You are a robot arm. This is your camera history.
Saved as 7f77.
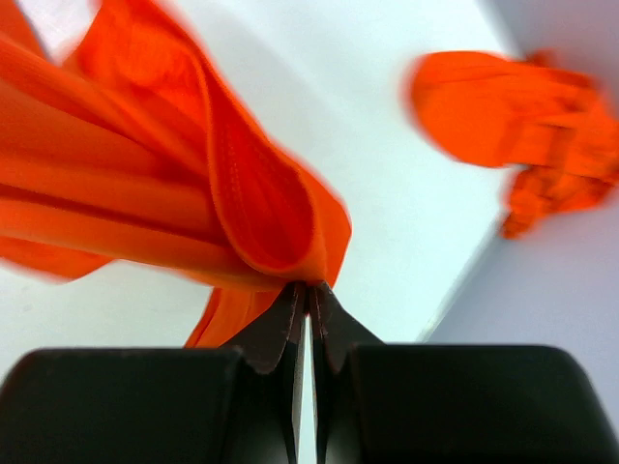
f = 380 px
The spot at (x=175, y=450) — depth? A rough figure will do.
The spot at (x=175, y=450) sits about 1 inch away.
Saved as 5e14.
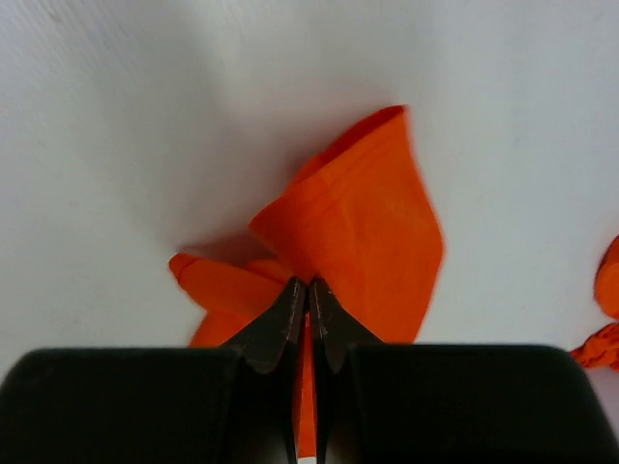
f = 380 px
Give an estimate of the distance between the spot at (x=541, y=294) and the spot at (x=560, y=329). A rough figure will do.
It comes to 5 inches.
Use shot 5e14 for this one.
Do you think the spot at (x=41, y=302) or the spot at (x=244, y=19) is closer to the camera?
The spot at (x=244, y=19) sits closer.
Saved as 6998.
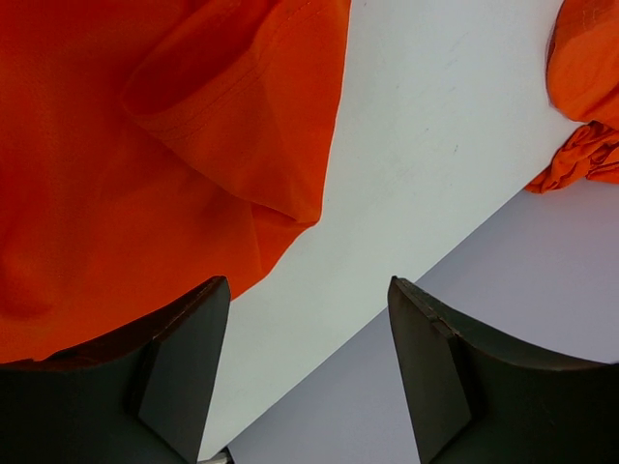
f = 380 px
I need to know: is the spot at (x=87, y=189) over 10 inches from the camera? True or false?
false
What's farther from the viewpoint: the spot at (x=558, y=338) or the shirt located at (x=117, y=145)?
It's the spot at (x=558, y=338).
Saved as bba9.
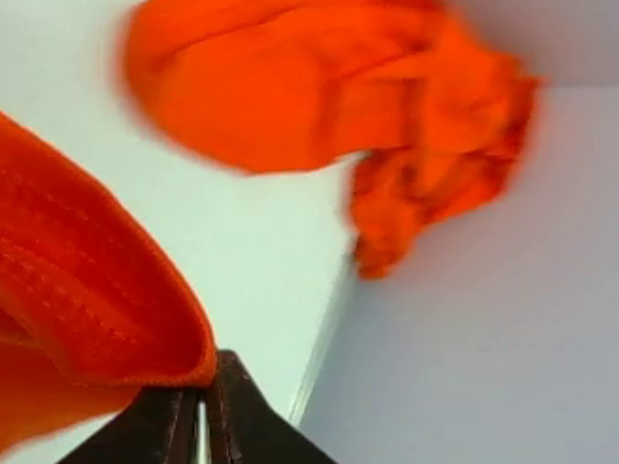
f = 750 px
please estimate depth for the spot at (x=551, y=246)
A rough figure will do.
22 inches.
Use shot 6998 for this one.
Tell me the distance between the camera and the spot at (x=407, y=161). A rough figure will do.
It's 11 inches away.
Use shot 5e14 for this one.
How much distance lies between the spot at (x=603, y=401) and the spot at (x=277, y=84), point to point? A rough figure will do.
Around 26 inches.
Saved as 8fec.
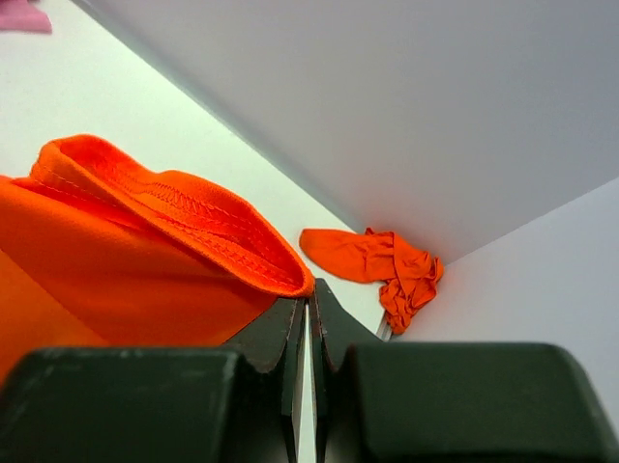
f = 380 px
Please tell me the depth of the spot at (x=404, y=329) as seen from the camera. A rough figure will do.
Depth: 32 inches.
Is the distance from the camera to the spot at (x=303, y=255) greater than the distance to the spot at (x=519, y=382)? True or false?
true
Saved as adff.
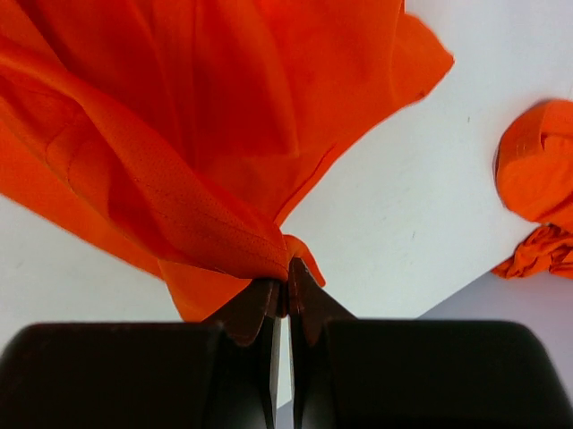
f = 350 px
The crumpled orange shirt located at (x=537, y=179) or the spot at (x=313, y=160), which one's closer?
The spot at (x=313, y=160) is the nearer one.
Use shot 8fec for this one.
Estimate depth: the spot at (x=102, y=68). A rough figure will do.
The camera is 30 inches from the spot at (x=102, y=68).
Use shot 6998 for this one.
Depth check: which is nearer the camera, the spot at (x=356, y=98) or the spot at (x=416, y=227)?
Closer: the spot at (x=356, y=98)
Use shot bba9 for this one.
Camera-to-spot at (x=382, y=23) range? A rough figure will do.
Maybe 19 inches.
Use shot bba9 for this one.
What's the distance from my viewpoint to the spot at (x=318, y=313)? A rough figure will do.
Depth: 21 inches.
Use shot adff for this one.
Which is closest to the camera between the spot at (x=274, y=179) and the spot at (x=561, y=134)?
Pretty sure it's the spot at (x=274, y=179).
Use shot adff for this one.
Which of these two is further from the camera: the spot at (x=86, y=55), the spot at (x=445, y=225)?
It's the spot at (x=445, y=225).
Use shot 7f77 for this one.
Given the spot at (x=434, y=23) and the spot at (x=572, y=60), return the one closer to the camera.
Going with the spot at (x=434, y=23).
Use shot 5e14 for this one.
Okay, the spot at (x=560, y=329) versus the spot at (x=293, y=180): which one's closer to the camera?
The spot at (x=293, y=180), I think.
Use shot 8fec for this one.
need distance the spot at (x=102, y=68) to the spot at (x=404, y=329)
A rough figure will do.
Around 33 inches, point to point.
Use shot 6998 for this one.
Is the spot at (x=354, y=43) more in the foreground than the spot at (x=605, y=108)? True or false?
true
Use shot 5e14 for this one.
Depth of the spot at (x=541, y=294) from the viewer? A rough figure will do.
That's 17 inches.
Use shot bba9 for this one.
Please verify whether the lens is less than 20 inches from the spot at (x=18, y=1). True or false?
true
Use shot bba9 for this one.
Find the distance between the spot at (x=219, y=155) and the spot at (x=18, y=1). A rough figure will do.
About 6 inches apart.
